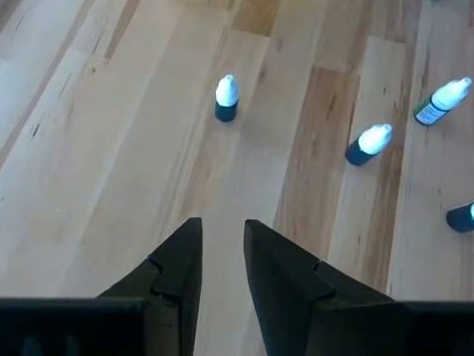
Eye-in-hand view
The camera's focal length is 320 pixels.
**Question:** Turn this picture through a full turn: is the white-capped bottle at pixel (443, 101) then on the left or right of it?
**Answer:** right

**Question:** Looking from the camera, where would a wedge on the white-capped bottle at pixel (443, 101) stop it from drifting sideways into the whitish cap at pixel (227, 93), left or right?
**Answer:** left

